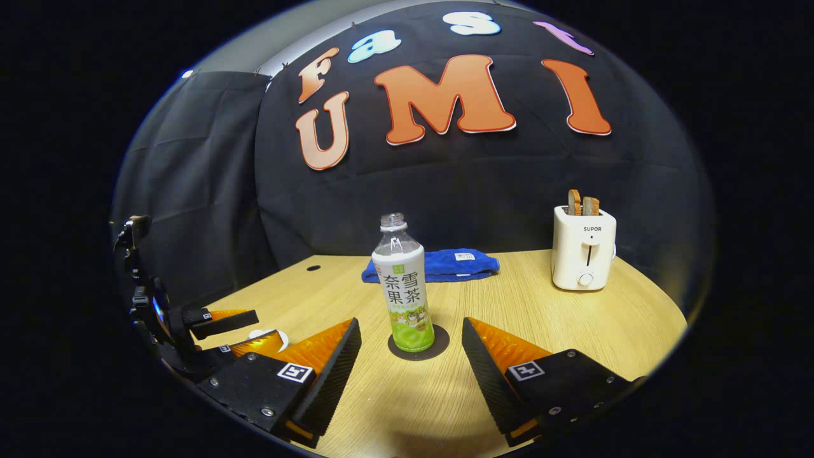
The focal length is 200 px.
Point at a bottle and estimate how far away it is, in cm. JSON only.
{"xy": [407, 292], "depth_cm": 21.6}
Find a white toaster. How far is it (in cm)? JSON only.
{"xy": [584, 245], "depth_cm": 24.9}
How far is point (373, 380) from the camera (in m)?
0.20
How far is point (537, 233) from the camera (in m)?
0.48
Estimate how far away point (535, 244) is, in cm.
49.5
